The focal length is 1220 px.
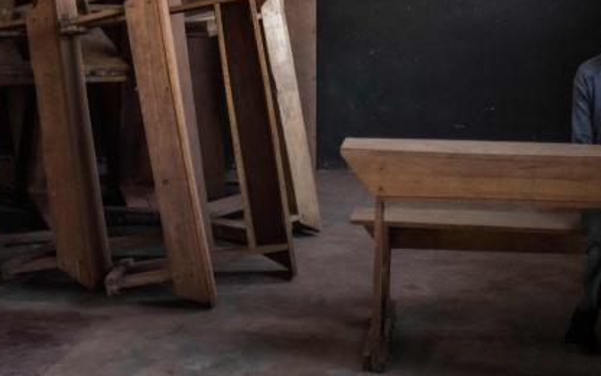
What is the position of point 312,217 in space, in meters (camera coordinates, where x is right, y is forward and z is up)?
(0.07, 6.78, -0.16)

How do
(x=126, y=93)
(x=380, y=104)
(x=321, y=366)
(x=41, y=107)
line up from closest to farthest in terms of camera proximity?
(x=321, y=366) → (x=41, y=107) → (x=126, y=93) → (x=380, y=104)

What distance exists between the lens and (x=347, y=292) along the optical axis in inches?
220

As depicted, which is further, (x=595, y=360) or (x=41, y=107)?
(x=41, y=107)

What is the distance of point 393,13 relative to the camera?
27.4 ft

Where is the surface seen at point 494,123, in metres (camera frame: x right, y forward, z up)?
(1.33, 8.35, 0.44)

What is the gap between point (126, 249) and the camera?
239 inches

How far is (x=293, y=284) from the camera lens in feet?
18.9

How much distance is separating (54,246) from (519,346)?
8.18 ft

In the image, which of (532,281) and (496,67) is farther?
(496,67)

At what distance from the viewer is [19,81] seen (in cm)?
610

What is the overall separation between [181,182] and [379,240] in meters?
1.01

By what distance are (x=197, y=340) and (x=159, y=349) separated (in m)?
0.18

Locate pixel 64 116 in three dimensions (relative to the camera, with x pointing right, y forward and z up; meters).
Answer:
(-1.05, 5.40, 0.32)

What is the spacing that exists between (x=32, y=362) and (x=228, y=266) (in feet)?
5.22

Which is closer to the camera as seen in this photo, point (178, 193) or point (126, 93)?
point (178, 193)

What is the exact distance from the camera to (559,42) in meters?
8.19

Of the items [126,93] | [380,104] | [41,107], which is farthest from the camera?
[380,104]

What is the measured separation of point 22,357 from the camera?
15.3 ft

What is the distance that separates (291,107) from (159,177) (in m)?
1.68

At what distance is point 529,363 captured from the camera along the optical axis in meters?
4.58

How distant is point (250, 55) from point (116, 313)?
55.9 inches

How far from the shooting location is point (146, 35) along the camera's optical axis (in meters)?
5.17
